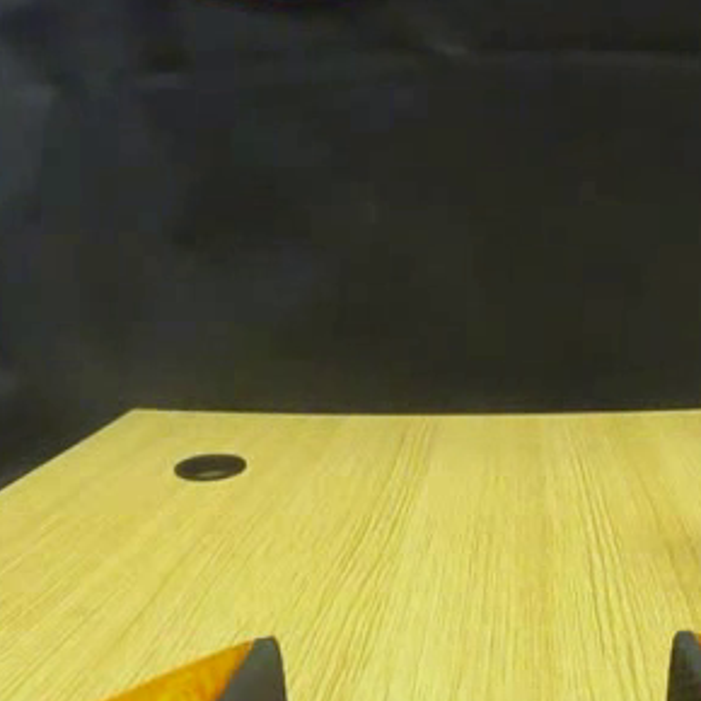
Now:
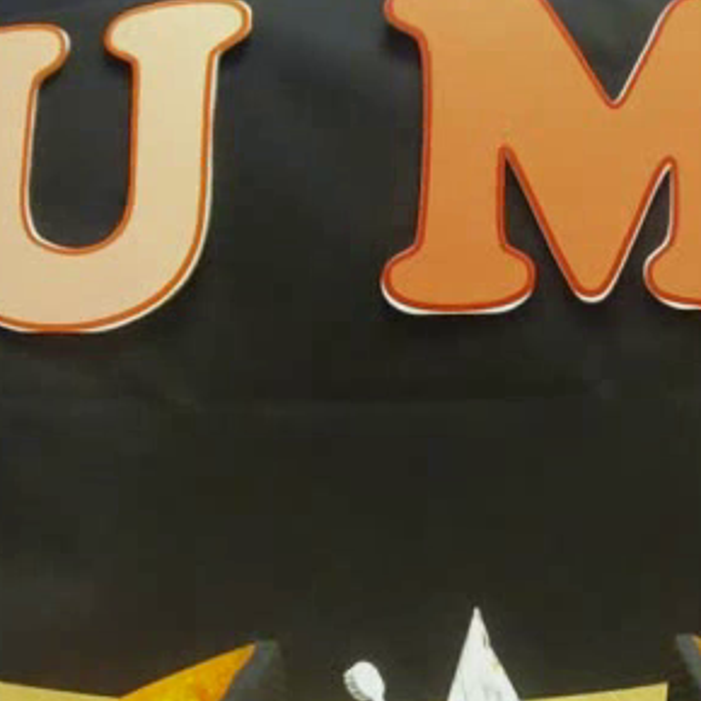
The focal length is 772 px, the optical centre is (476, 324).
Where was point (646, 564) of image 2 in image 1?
out of view
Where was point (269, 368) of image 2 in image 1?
[555, 28]
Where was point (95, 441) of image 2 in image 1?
[352, 110]
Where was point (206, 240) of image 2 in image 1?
out of view
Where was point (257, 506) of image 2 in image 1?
[536, 177]
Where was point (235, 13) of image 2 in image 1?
out of view
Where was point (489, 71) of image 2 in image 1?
out of view
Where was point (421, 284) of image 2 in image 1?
out of view
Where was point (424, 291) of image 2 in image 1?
out of view
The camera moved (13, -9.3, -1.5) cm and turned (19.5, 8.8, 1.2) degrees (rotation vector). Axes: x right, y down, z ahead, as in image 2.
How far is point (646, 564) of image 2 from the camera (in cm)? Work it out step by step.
Same point in image 1: out of view, so can't triangulate
Depth ~ 62.4 cm
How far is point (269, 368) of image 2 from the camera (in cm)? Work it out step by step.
Same point in image 1: (555, 28)
Lens distortion: too large to triangulate
Depth ~ 58.1 cm
